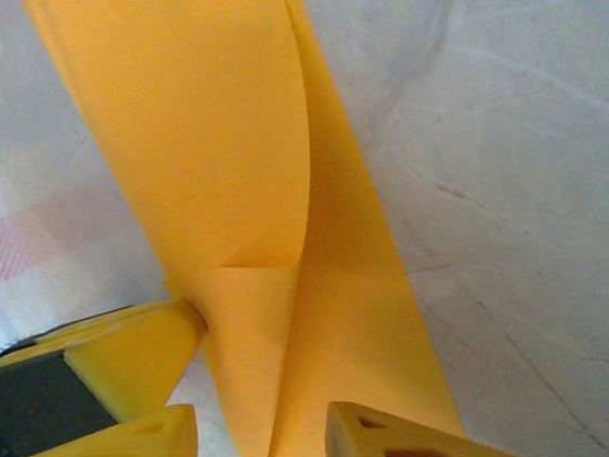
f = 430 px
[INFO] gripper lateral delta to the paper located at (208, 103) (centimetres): 1.2 to the left
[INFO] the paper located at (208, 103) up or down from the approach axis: up
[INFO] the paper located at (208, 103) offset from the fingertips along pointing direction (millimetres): 41
